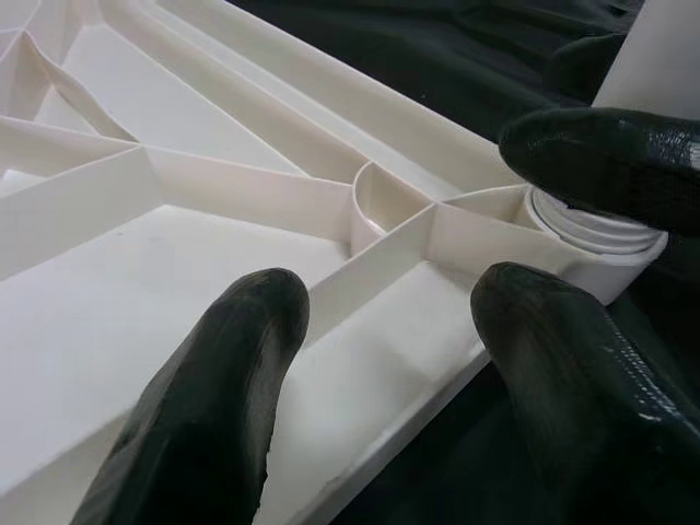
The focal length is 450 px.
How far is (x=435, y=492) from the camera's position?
125 mm

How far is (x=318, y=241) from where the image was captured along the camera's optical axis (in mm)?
186

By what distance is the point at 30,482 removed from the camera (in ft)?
0.296

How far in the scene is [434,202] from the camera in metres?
0.165

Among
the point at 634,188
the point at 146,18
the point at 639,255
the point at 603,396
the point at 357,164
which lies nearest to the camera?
the point at 603,396

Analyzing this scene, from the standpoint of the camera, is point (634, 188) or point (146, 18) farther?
point (146, 18)

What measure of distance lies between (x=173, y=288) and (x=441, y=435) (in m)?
0.104

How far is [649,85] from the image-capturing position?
11.1 centimetres

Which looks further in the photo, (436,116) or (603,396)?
(436,116)

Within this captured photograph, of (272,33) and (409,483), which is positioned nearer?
(409,483)

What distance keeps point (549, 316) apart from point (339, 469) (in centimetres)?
7.1

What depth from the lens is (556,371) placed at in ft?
0.218

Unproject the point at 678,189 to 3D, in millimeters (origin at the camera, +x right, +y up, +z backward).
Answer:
(68, 15, -93)

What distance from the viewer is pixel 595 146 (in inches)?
3.99

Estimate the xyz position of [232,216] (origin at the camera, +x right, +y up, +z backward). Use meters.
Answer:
(-0.051, 0.019, -0.188)

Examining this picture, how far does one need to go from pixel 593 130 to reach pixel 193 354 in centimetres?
9.7

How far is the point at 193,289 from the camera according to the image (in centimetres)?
16.0

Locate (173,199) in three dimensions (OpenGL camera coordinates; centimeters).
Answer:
(-7.7, 2.6, -19.1)

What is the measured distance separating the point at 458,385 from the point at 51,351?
127 millimetres

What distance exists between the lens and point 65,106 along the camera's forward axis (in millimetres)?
228

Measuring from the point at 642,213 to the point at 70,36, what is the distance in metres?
0.340

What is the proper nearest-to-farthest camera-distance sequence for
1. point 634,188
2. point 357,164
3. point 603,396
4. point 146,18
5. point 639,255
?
point 603,396
point 634,188
point 639,255
point 357,164
point 146,18

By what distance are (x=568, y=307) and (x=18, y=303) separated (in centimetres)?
16.5
